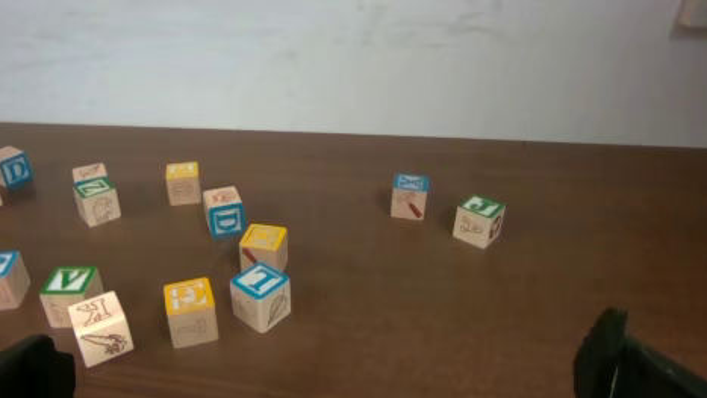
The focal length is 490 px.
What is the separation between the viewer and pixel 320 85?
23.99 inches

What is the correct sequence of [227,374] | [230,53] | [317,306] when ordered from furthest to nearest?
1. [230,53]
2. [317,306]
3. [227,374]

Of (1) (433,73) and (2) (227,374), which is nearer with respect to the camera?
(2) (227,374)

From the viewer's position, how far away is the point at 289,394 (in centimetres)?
29.1

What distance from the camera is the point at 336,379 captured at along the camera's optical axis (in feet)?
0.990

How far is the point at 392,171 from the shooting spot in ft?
1.784

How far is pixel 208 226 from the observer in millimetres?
436

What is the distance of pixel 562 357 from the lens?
32.9 cm

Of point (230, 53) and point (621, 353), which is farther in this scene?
point (230, 53)

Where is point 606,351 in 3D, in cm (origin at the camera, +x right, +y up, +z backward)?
(4.3, -2.6, -9.0)

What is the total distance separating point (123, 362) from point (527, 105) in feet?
1.711

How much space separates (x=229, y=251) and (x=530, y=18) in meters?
0.420

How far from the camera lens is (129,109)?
62.8 cm

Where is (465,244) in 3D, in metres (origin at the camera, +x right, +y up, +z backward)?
(0.094, -0.038, -0.432)

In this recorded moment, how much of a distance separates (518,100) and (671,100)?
170mm

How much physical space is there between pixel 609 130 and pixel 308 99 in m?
0.369

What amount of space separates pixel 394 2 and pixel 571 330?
0.390 m

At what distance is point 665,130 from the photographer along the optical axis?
62.6 centimetres

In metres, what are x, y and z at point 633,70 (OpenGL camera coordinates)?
(0.317, 0.147, -0.591)

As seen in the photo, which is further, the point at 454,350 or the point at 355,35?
the point at 355,35

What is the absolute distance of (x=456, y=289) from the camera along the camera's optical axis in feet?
1.247

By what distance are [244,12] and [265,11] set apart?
26mm

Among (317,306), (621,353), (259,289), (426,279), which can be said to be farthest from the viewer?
(426,279)
